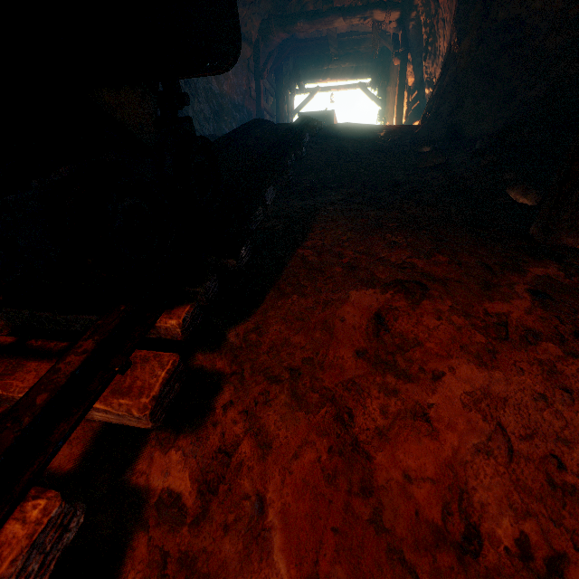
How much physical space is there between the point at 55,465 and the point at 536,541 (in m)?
1.38

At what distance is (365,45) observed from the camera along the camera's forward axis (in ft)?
32.4

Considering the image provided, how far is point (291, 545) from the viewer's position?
0.78 meters

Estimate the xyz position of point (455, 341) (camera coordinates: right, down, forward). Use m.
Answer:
(0.62, 0.19, 1.08)

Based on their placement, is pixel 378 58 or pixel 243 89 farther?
pixel 378 58

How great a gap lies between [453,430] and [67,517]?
1.02 metres

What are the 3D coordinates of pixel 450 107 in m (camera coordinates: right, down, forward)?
(2.19, -2.49, 3.96)

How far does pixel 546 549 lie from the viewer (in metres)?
0.71

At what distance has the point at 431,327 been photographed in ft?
3.75

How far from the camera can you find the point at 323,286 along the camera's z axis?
1.49m

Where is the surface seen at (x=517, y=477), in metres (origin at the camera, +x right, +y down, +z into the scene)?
(0.63, 0.52, 0.79)

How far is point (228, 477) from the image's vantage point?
36.0 inches

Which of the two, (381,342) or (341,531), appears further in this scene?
(381,342)

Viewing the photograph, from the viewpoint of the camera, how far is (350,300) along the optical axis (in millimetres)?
1343

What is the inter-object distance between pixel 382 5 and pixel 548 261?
30.8 ft

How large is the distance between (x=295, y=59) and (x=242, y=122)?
158 inches

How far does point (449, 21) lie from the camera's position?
532 centimetres

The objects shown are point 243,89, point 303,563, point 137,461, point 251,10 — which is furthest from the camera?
point 243,89

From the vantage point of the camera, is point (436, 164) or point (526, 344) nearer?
point (526, 344)

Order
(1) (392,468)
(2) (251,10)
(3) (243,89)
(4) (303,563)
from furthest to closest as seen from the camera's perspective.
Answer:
(3) (243,89) → (2) (251,10) → (1) (392,468) → (4) (303,563)

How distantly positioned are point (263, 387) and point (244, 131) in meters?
3.70

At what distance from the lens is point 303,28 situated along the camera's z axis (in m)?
8.03

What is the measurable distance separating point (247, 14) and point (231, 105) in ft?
7.27
